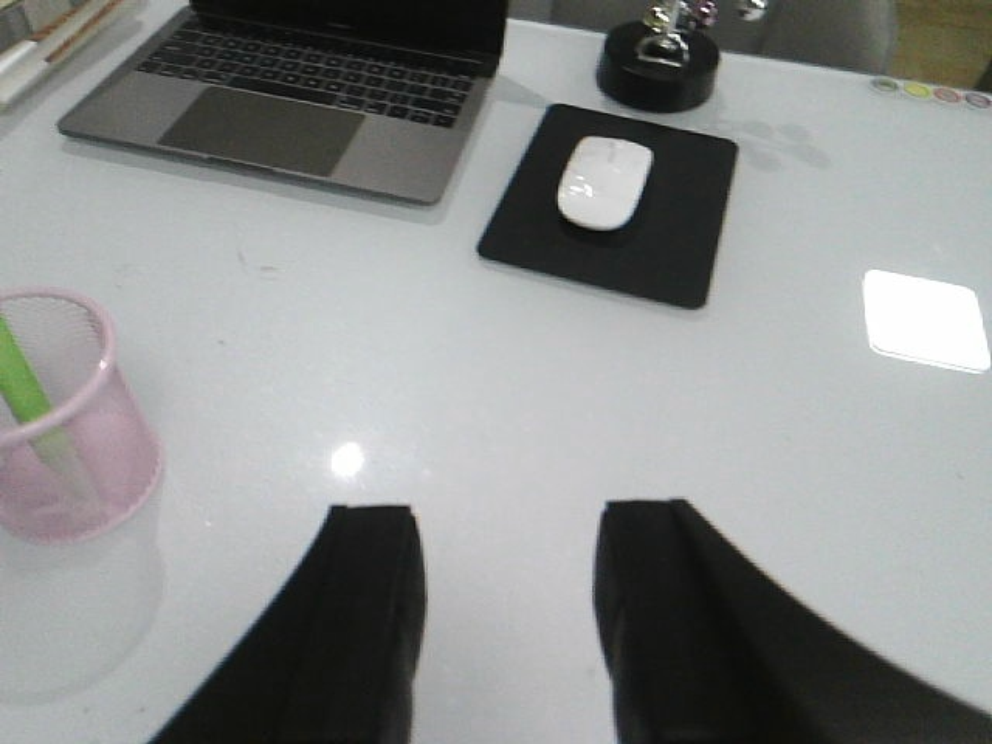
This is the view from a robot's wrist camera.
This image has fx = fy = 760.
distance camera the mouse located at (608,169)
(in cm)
56.6 cm
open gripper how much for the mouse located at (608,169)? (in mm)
58 mm
